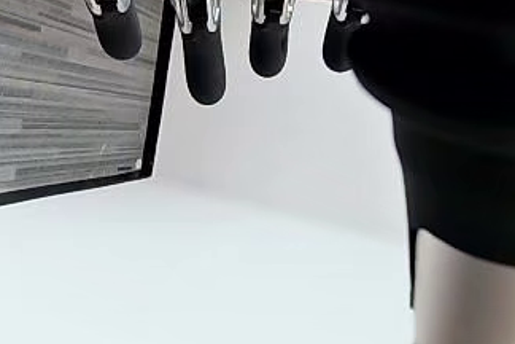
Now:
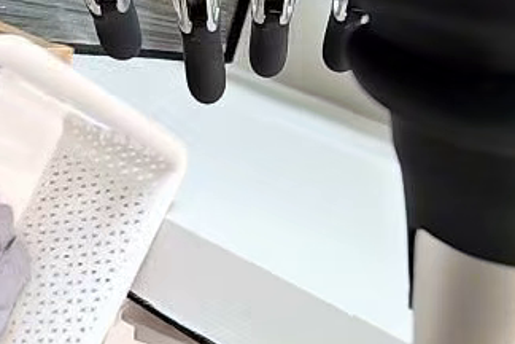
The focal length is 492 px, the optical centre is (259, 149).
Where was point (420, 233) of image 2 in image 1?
on the gripper
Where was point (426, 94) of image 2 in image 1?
on the gripper
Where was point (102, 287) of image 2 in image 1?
out of view
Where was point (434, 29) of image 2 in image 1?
on the gripper
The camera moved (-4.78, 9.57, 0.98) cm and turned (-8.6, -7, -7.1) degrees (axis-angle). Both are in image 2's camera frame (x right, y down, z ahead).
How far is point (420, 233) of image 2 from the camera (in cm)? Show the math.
Same point in image 1: it moves with the camera, so can't triangulate
Depth ≈ 8.2 cm
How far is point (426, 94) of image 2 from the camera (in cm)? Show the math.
Same point in image 1: it moves with the camera, so can't triangulate
Depth ≈ 6.7 cm
